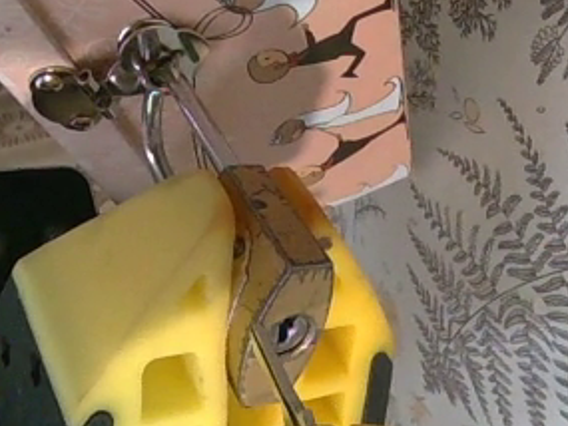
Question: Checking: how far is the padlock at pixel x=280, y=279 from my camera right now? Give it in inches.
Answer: I'd estimate 4.4in.

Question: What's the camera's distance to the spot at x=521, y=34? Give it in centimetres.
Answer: 18.8cm, roughly.

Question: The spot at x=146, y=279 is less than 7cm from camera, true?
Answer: No.

